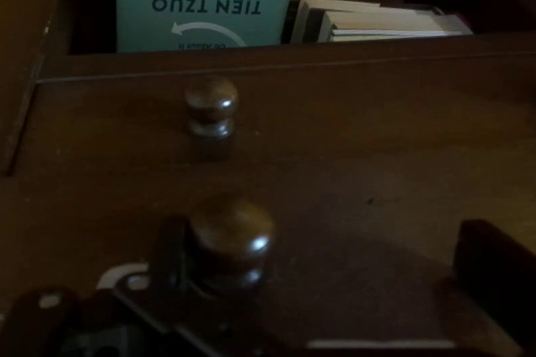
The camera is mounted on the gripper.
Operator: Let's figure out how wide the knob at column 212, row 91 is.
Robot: Approx. 2.3 centimetres
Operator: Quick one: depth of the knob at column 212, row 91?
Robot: Approx. 23.0 centimetres
